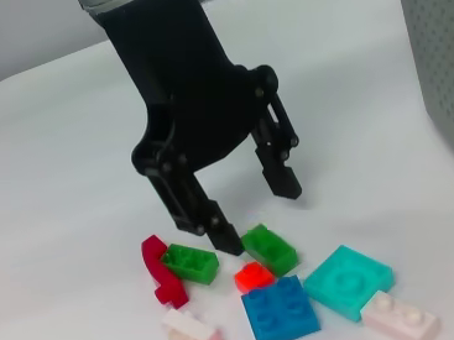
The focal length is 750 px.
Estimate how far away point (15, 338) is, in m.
0.431
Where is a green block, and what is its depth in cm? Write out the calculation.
Position in the image: (270, 246)
Edge pixels: (248, 232), (294, 268)
Size in the image = sqrt((294 - 248)**2 + (268 - 232)**2) = 58 px
Physical size ~ 3.3 cm
Distance from the camera = focal length * physical size / size in the image = 750 * 3.3 / 58 = 42.7 cm
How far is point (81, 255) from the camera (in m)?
0.476
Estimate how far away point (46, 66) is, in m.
0.752
